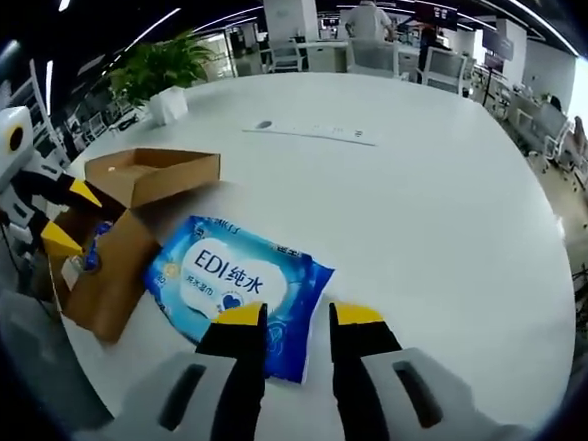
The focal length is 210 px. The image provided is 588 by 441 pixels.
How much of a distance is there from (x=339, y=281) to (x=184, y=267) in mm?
155

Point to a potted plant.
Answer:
[162, 70]

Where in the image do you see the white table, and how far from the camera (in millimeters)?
(427, 204), 243 millimeters

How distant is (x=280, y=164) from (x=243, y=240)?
175mm

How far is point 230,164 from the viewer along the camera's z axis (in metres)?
0.356

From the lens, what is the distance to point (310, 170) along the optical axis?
1.030ft

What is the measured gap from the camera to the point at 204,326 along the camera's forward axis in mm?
153

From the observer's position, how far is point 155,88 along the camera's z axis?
47.8cm

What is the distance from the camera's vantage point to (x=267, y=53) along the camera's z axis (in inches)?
98.79

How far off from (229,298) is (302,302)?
0.061m

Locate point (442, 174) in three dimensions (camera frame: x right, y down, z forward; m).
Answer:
(0.241, -0.072, 0.275)

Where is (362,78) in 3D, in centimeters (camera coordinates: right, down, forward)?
(26.9, -55.9, 66.3)

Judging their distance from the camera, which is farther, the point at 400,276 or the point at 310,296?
the point at 400,276

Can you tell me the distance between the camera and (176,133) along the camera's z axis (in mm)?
521

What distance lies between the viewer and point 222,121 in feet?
1.652

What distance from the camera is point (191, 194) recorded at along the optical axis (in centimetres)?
31.7

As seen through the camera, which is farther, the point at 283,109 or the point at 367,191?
the point at 283,109

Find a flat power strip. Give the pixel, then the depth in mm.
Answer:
[312,130], 397 mm

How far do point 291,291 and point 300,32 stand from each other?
222.21 inches

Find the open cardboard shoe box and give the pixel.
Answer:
(112, 245)

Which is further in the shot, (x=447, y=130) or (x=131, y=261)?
(x=447, y=130)
